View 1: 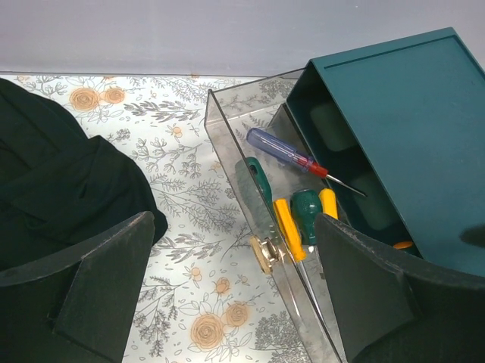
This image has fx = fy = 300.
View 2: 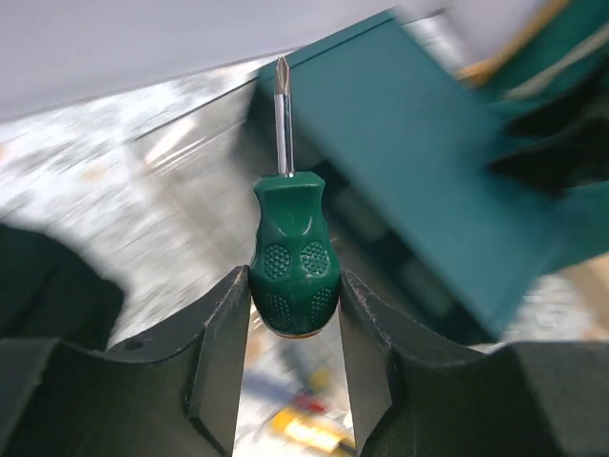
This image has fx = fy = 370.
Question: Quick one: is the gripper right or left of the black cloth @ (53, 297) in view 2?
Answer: right

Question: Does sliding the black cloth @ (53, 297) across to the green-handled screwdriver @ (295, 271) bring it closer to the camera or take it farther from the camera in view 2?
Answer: closer

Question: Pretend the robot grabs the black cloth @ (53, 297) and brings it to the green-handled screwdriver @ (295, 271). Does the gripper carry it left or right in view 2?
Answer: right

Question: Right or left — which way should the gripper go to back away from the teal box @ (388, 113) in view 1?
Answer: left

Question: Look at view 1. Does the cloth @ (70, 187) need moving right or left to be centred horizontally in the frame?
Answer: right

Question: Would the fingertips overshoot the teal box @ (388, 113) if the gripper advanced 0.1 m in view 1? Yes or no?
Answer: no

